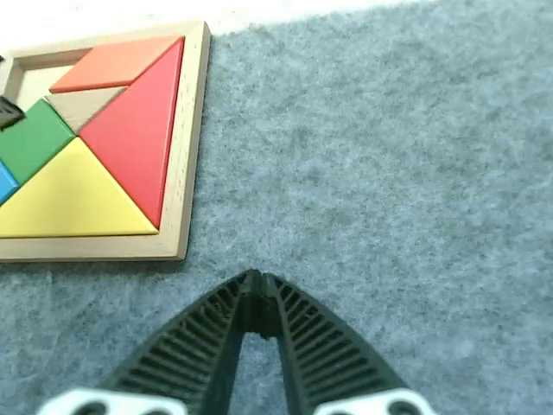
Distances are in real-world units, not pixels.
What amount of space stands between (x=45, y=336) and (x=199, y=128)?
0.112m

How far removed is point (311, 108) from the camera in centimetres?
17.6

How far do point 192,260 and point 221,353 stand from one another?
0.252 ft

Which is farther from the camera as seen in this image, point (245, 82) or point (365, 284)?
point (245, 82)

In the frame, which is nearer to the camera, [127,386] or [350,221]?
[127,386]

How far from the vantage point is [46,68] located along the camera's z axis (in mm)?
216

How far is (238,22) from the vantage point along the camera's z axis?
0.659 ft

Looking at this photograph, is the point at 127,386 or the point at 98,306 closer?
the point at 127,386

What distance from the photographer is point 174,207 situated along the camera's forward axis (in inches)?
6.44

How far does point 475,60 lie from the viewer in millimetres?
168

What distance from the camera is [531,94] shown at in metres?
0.158

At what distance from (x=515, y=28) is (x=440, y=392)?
0.152m

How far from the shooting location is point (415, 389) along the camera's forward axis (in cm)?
13.4

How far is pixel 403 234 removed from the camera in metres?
0.151

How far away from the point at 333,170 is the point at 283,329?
8.2cm

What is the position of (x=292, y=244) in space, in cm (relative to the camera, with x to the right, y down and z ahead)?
(0.2, 1.5, 15.8)

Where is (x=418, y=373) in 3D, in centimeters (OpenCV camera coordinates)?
(4.6, 5.7, 13.5)

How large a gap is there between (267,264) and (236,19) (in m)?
0.129

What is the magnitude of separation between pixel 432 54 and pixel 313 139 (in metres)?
0.065

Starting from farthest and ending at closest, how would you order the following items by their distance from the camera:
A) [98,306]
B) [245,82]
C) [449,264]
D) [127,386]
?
[245,82] → [98,306] → [449,264] → [127,386]

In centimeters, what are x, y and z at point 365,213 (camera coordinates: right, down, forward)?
(3.1, 0.2, 15.6)

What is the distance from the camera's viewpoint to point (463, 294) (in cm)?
14.0

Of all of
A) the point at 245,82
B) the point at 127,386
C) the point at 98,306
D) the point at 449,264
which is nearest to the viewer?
the point at 127,386
